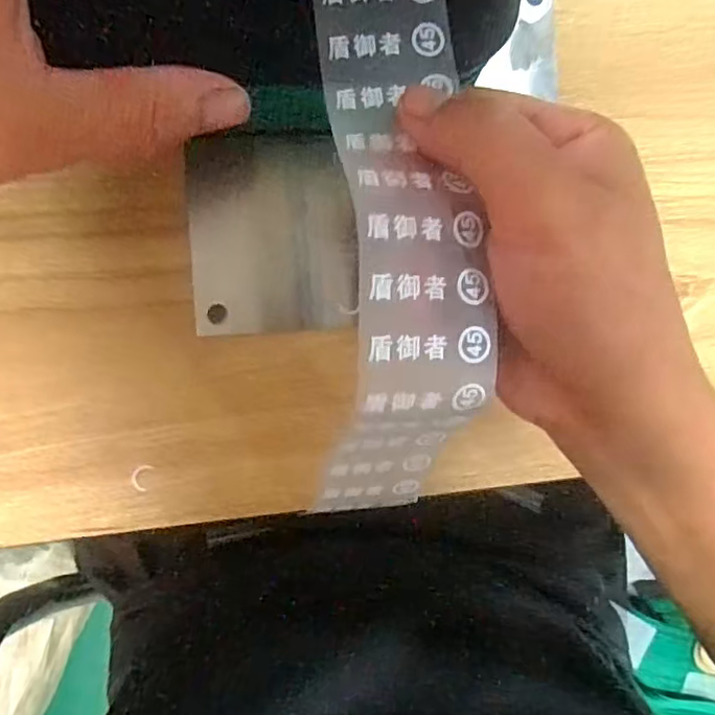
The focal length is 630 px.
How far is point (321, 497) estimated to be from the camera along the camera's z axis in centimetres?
22.5

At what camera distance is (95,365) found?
229 millimetres

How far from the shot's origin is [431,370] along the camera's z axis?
6.85 inches

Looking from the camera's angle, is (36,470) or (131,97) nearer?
(131,97)

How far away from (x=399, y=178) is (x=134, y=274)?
0.361 ft

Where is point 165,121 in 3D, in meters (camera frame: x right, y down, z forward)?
(-0.054, -0.066, 0.175)

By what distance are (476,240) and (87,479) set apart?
6.32 inches

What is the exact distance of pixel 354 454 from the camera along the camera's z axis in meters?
0.207

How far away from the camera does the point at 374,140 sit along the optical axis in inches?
7.24

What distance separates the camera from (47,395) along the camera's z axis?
228 millimetres

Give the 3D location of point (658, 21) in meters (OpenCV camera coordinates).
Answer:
(0.121, -0.136, 0.249)

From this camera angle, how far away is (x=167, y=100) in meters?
0.173

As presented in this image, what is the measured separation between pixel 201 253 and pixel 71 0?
8.8 centimetres

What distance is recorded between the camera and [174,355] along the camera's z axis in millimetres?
231

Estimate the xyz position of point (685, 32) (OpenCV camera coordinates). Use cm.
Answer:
(13.3, -13.2, 25.0)

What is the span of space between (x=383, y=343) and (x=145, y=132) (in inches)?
3.45

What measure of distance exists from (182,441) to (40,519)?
0.056 metres

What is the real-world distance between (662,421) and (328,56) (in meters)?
0.145

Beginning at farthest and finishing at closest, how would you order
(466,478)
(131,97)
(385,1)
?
1. (466,478)
2. (385,1)
3. (131,97)

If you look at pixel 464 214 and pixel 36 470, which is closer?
pixel 464 214

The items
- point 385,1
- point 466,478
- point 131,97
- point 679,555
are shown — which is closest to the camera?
point 131,97

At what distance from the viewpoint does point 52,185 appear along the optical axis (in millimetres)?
226

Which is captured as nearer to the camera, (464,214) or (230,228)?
(464,214)
